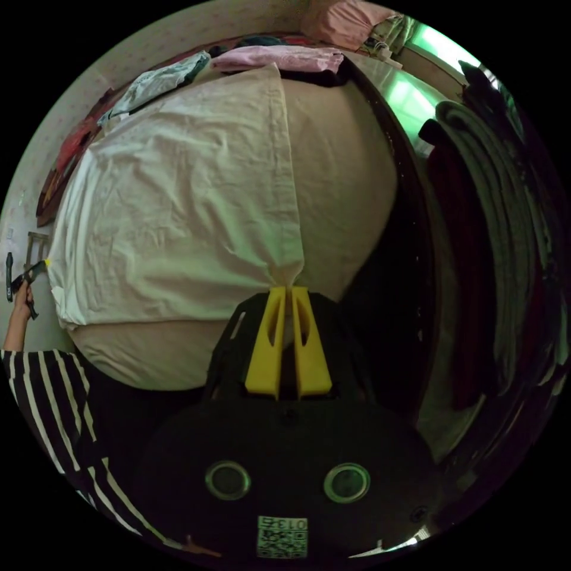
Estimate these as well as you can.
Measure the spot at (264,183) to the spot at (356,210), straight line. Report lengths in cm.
I get 12.1 centimetres.
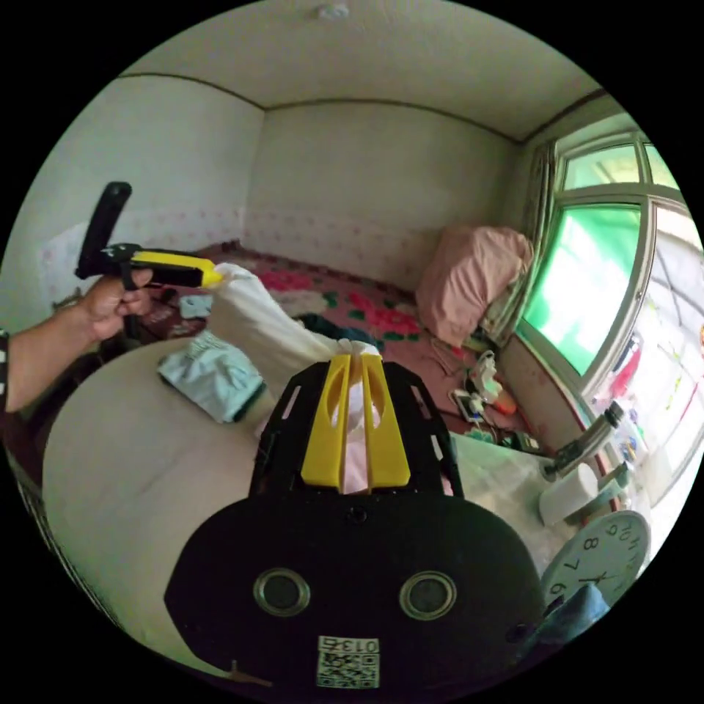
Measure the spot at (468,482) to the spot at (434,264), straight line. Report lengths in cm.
I get 170.5 centimetres.
